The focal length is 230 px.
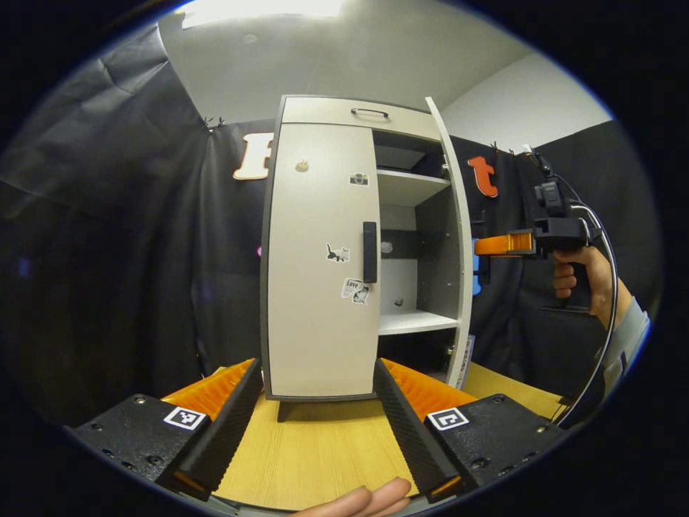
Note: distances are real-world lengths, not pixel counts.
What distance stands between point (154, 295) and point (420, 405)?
78.3 centimetres

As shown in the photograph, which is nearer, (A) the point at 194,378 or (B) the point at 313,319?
(B) the point at 313,319

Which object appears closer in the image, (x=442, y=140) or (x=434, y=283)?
(x=442, y=140)

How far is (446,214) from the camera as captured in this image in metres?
0.634

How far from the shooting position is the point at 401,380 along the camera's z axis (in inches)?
4.55

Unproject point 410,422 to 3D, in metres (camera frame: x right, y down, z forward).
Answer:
(0.031, 0.079, 0.072)

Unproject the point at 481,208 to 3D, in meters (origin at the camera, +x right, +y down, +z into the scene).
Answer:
(0.621, -0.253, 0.882)

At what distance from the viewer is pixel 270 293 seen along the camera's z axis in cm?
46.3

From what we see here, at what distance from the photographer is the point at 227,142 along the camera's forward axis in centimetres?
88.2

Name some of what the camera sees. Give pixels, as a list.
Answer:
- creased black cloth wall [97,216]
- bright ceiling light panel [262,9]
- pale wooden tabletop [320,452]
- plain white wall [527,100]

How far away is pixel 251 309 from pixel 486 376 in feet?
3.348

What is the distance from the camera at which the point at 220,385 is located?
0.313ft

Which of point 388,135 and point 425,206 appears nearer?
point 388,135

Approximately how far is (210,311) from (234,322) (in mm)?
113

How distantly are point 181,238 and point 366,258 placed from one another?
0.717m

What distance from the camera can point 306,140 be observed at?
0.508 metres

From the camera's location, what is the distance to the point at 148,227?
1.675ft

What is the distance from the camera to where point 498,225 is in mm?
881
